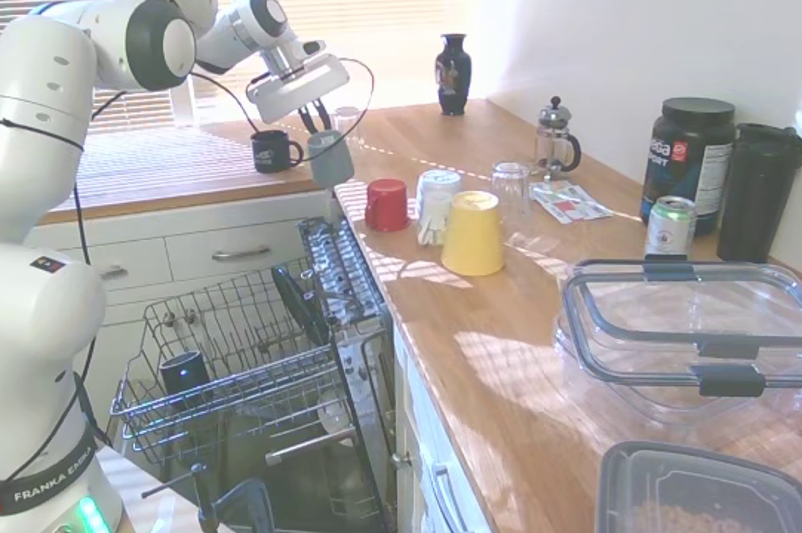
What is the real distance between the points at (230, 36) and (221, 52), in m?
0.04
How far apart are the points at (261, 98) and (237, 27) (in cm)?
17.1
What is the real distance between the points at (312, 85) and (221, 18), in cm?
21.7
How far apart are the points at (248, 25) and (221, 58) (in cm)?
8.3
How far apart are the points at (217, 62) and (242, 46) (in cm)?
5.9
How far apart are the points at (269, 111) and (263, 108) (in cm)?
1.3
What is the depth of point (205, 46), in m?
1.04
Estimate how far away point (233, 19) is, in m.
1.03
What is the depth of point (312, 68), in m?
1.16
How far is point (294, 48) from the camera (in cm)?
112.7
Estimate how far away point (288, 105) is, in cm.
116.9
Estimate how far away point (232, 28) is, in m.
1.03
